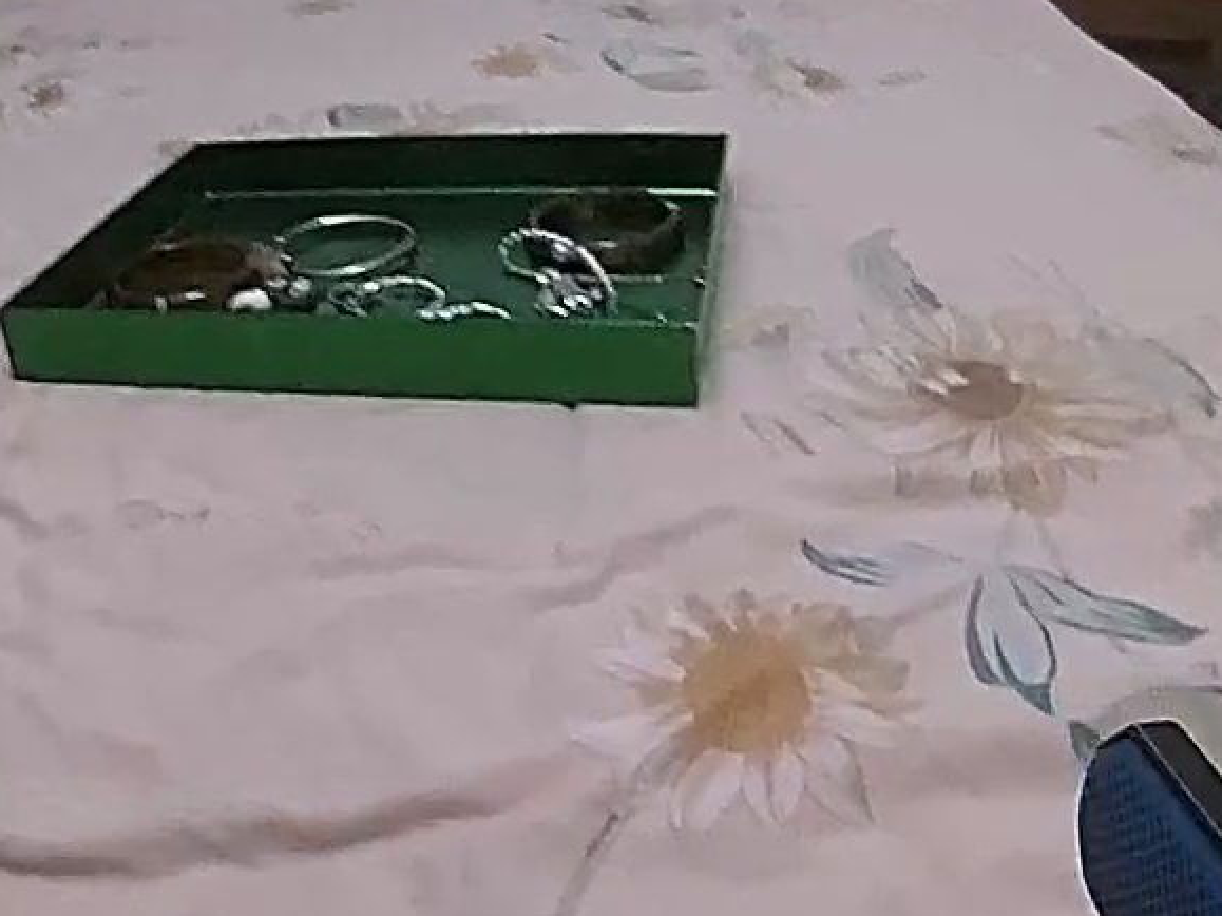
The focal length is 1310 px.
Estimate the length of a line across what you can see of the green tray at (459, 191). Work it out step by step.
True size ≈ 31.1 cm
Edge pixels: (54, 263), (710, 271)
Size in the image = √((710 - 54)² + (271 - 263)²) = 656 px
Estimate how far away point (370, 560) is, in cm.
41.4
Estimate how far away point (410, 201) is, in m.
0.692
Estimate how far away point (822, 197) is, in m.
0.649
